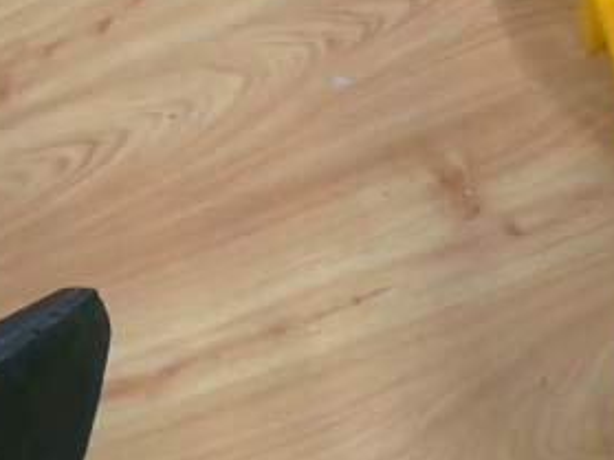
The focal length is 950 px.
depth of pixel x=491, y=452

39.3 cm.

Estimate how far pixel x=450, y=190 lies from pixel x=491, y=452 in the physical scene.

11.5 cm.

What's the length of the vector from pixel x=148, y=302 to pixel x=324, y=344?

8.8 cm.

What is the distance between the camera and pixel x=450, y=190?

42.7 cm.

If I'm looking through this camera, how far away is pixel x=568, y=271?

40.3 cm.

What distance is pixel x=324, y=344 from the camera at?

42.4 cm.

